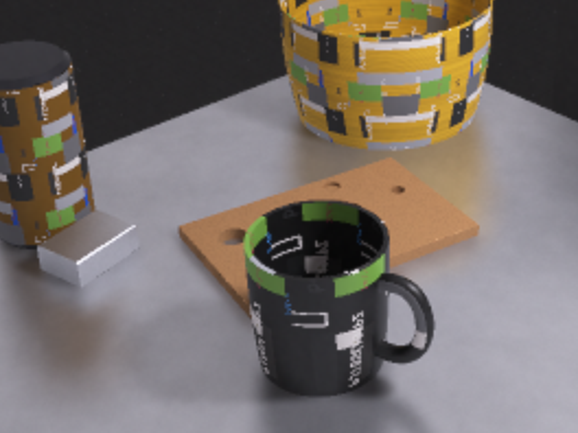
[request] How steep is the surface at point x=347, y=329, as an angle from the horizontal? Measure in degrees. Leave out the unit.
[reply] 88
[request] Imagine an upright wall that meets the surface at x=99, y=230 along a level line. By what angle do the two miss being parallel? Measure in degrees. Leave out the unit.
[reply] 89
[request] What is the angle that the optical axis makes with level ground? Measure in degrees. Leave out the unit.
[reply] 33
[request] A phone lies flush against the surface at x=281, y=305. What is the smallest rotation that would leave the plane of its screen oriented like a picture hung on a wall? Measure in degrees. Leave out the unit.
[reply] 1
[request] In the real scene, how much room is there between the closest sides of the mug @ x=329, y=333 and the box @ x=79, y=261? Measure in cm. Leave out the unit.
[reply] 13
